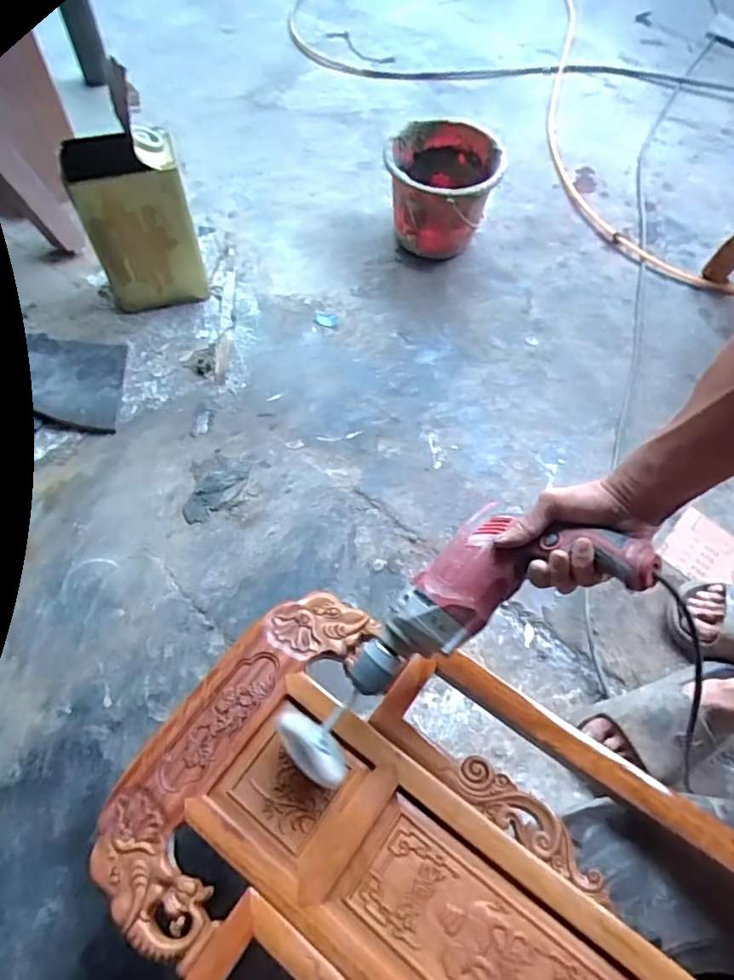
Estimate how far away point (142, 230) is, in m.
0.916
